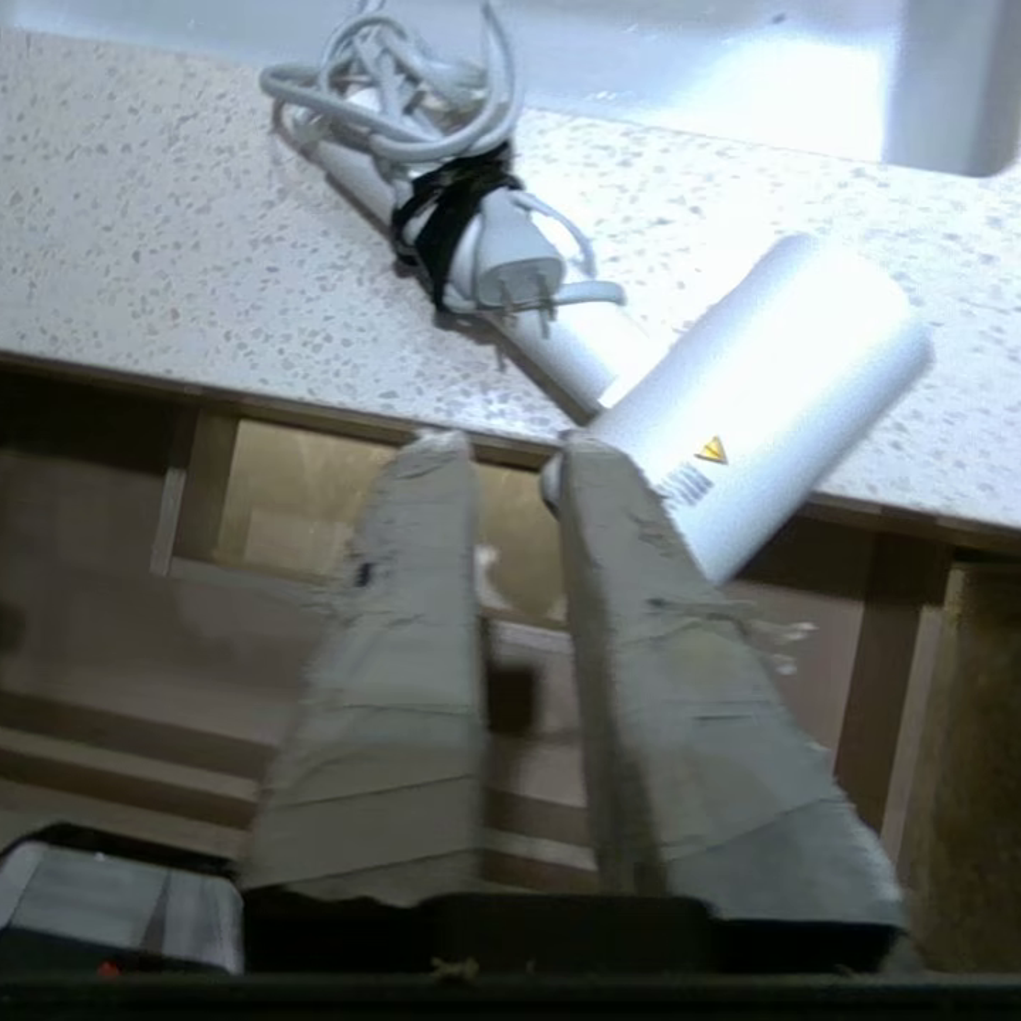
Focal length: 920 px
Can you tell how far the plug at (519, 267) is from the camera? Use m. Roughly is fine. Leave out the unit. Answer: 0.34
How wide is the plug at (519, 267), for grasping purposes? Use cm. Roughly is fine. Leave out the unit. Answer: 3
